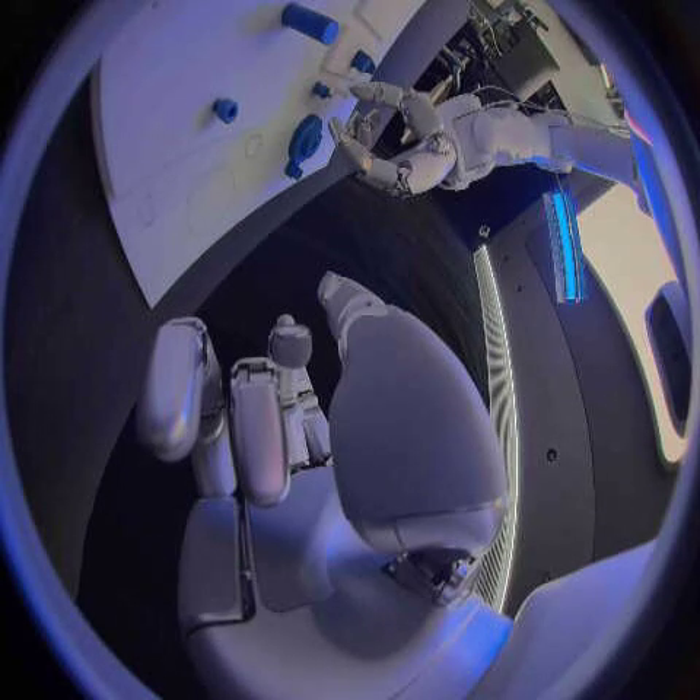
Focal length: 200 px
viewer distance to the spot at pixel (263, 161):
179 mm.
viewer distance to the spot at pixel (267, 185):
225 mm.
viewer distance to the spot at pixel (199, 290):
237 mm.
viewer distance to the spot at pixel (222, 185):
147 mm.
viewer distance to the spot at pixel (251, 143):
141 mm.
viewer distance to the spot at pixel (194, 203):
126 mm.
